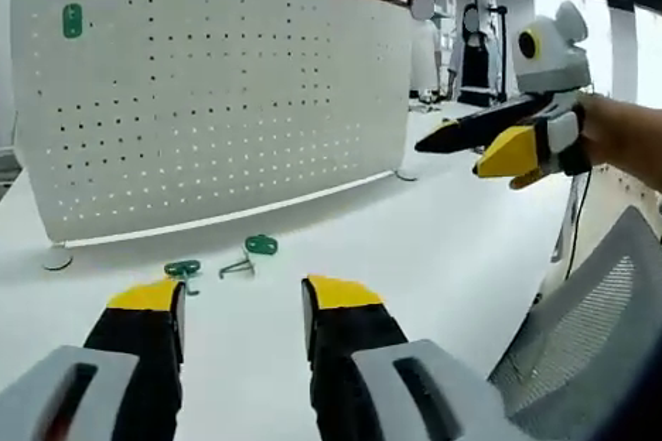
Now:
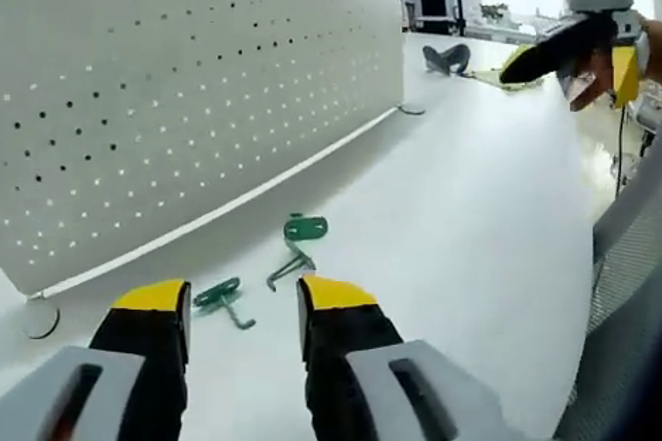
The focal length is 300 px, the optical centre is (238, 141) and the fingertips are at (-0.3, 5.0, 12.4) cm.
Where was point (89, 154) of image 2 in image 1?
[124, 156]
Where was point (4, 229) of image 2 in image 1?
[53, 190]
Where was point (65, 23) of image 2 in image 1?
[122, 67]
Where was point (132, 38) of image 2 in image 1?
[166, 85]
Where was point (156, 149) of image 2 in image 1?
[170, 164]
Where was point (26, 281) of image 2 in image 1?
[56, 231]
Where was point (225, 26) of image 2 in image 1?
[239, 84]
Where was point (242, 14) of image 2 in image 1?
[254, 77]
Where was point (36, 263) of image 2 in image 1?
[68, 220]
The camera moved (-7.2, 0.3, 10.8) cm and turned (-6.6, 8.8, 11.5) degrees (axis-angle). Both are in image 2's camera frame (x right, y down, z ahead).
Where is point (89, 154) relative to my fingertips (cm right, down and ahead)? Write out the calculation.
In image 1: (124, 156)
Lens distortion: too large to triangulate
Depth ~ 24.7 cm
Right of the camera ~ -13.5 cm
Down from the camera ~ 1.2 cm
From the fingertips = (right, down, depth) - fingertips = (-13.5, 1.2, 24.7) - (-0.3, 5.0, 12.4) = (-13.2, -3.8, 12.3) cm
Would closing now pinch that exact spot? no
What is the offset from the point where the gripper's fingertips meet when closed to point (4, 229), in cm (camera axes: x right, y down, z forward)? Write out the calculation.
In image 1: (53, 190)
Lens distortion: too large to triangulate
Depth ~ 20.8 cm
Right of the camera ~ -21.9 cm
Down from the camera ~ 8.3 cm
From the fingertips = (right, down, depth) - fingertips = (-21.9, 8.3, 20.8) - (-0.3, 5.0, 12.4) = (-21.6, 3.3, 8.4) cm
Would closing now pinch that exact spot? no
